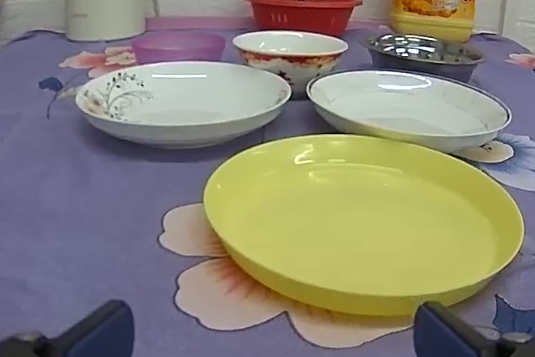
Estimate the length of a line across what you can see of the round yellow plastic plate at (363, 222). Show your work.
True size ≈ 17.1 cm
Edge pixels: (204, 207), (521, 246)
Apparent size = √((521 - 204)² + (246 - 207)²) = 319 px
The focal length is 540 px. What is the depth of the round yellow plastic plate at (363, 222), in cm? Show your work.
Distance from the camera = focal length × true size / apparent size = 540 × 17.1 / 319 = 28.9 cm
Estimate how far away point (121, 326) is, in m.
0.124
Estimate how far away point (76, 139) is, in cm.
40.5
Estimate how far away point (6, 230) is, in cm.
28.2
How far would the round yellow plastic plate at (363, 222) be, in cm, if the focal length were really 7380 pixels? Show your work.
Distance from the camera = focal length × true size / apparent size = 7380 × 17.1 / 319 = 395.6 cm
